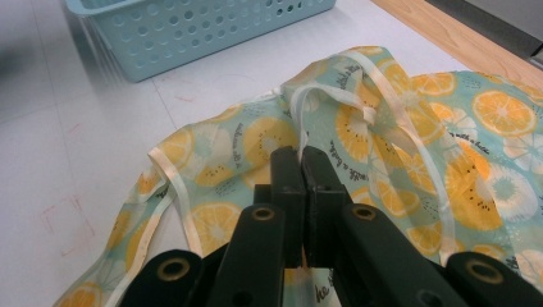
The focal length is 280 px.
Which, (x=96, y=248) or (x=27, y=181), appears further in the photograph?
(x=27, y=181)

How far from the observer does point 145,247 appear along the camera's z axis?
19.4 cm

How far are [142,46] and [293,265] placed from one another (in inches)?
10.02

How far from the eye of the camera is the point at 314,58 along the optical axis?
30.8 cm

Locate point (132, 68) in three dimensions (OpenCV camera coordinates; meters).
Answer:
(-0.135, -0.083, 0.270)

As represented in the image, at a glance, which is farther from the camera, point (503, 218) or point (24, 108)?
point (24, 108)

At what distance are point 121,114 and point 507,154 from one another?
0.35 m

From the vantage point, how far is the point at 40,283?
0.607 ft

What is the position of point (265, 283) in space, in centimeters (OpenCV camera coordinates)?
(-0.1, 2.3, 5.0)

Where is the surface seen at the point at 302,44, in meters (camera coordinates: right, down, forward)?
(0.037, -0.126, 0.321)

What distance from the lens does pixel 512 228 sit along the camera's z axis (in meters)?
0.20

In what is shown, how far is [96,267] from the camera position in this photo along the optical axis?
18.6cm

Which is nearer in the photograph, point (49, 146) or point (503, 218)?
point (503, 218)

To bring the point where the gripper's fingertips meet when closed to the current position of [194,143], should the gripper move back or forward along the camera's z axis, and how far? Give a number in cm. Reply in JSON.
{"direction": "forward", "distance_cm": 8.5}

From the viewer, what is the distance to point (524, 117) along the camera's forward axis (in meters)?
0.25

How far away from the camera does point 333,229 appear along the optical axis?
0.08 metres

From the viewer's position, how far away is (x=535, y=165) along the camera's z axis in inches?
9.07

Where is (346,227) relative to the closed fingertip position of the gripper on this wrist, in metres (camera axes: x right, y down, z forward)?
(0.010, 0.012, -0.045)

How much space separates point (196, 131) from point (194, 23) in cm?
13.0

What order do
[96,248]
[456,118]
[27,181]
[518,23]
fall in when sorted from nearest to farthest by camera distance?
[96,248]
[27,181]
[456,118]
[518,23]

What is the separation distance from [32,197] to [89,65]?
0.506 feet

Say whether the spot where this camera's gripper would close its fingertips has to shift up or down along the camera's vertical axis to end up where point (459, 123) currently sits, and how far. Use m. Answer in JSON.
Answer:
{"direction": "up", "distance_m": 0.034}

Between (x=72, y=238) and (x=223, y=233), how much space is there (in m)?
0.11

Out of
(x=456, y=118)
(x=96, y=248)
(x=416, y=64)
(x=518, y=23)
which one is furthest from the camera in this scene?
(x=518, y=23)

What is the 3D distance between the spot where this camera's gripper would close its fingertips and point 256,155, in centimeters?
10.7

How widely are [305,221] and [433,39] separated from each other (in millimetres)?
384

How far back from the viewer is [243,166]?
21.7cm
